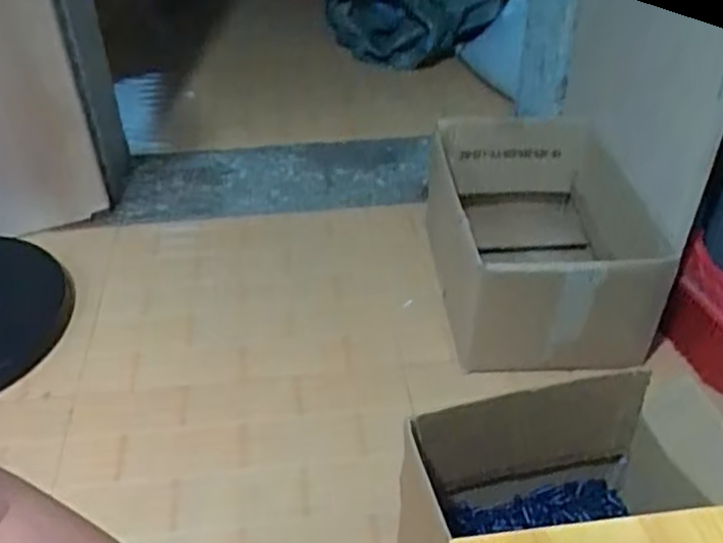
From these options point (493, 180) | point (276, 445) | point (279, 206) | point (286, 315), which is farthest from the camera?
point (279, 206)

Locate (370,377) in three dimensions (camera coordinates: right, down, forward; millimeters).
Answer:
(14, 159, 1059)

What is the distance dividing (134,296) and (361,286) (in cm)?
37.7

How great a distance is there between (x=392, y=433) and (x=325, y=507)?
0.138 meters

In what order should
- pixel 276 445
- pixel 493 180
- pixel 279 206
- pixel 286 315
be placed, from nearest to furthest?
pixel 276 445 → pixel 286 315 → pixel 493 180 → pixel 279 206

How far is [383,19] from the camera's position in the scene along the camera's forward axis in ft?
5.808

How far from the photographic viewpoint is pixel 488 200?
1300mm

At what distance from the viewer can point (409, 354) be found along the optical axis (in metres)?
1.085

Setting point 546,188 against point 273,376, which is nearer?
point 273,376

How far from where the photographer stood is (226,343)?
3.768ft

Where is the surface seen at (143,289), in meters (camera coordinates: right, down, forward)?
(-0.360, 0.029, 1.161)

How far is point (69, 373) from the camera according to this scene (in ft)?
3.761

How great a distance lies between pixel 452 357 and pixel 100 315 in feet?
1.875

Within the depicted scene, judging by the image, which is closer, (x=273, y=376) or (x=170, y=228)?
(x=273, y=376)

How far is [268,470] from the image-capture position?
37.47 inches

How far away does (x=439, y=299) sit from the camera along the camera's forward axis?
116.8cm

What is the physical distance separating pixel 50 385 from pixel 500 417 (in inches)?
29.62

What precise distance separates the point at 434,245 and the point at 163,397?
0.509 m

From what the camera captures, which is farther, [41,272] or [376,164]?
[376,164]

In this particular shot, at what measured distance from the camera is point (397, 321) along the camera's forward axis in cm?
113.4

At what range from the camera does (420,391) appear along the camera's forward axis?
1.041 metres

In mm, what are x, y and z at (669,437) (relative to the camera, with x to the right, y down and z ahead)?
(342, 184, 781)

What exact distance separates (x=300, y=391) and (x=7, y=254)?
583 millimetres
